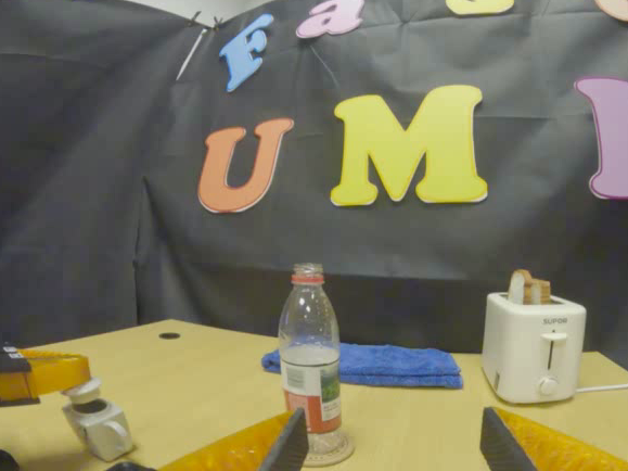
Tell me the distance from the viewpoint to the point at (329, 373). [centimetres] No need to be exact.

28 centimetres

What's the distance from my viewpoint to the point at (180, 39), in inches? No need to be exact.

55 inches

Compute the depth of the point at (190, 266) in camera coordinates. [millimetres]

1037 millimetres

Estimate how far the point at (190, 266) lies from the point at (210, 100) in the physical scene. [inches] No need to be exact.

27 inches

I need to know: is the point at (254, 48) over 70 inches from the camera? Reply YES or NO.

NO

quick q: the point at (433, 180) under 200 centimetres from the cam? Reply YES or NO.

YES

